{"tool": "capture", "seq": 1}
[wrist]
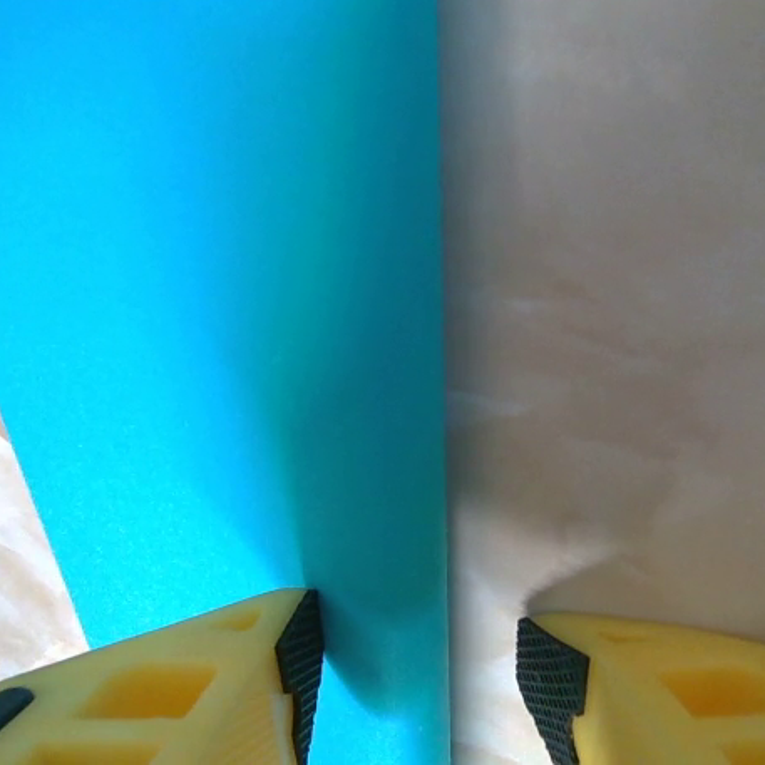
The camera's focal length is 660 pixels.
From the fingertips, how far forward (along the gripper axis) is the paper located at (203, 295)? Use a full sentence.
The gripper's remaining advance to be level with the paper located at (203, 295) is 0.8 centimetres.
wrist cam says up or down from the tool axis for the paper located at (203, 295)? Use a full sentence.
In the camera picture, the jaws need to travel toward the paper located at (203, 295) by going up.
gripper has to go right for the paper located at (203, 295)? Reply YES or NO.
NO.
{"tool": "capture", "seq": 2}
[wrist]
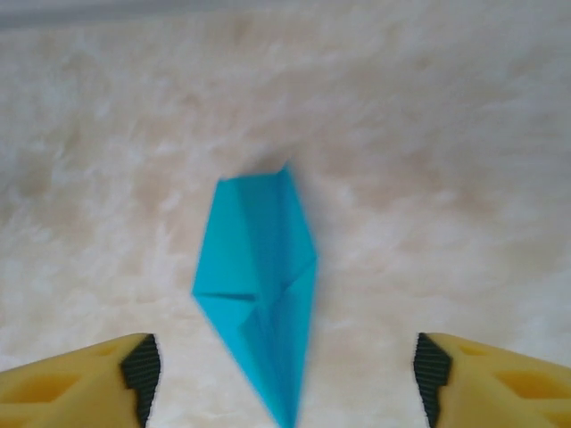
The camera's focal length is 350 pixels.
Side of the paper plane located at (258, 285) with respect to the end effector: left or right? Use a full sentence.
To center on the paper plane located at (258, 285), the arm must translate left.
